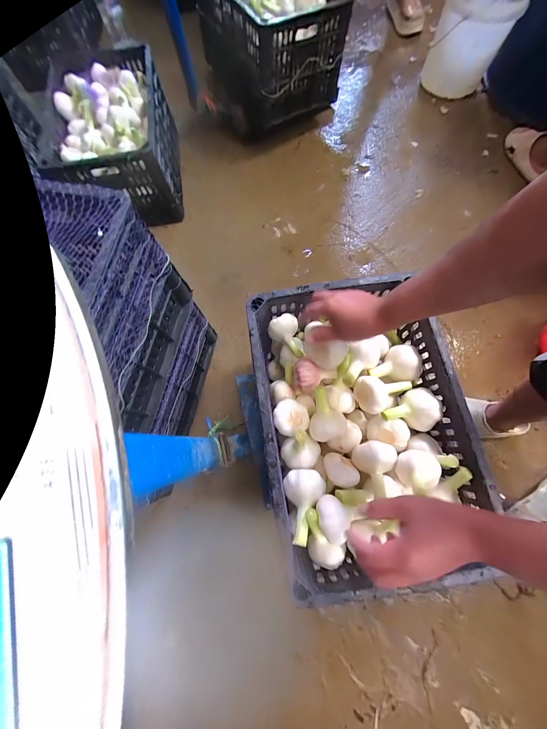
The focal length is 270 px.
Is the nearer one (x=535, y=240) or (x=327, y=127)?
(x=535, y=240)

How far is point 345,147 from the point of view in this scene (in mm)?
1002

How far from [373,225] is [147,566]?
3.772 ft

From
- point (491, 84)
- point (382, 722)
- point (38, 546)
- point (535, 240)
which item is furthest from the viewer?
point (491, 84)

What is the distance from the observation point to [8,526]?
0.098 m

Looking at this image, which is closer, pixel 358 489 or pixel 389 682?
pixel 358 489

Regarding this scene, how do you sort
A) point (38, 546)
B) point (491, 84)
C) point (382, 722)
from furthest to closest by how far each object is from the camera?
point (491, 84) > point (382, 722) > point (38, 546)

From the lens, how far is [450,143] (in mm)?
1005

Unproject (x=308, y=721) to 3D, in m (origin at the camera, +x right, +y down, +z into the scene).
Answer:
(0.072, 0.739, 0.554)

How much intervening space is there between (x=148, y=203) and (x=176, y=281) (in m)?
0.563

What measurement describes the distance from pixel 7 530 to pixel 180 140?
4.594 feet

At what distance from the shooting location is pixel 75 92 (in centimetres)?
77.6

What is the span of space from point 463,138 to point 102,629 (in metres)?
1.534

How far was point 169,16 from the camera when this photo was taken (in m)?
0.838

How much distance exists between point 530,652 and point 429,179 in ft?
4.319

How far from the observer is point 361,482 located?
1.394 ft

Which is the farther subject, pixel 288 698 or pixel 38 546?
pixel 288 698

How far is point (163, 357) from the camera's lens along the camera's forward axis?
0.497m

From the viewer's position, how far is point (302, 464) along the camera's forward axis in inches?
16.70

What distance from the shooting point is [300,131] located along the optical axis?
109.2 centimetres

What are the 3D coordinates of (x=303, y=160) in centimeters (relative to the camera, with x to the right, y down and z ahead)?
(10.7, -73.4, 96.3)

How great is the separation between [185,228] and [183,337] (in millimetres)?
518

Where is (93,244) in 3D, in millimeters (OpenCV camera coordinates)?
(-211, -140, 313)
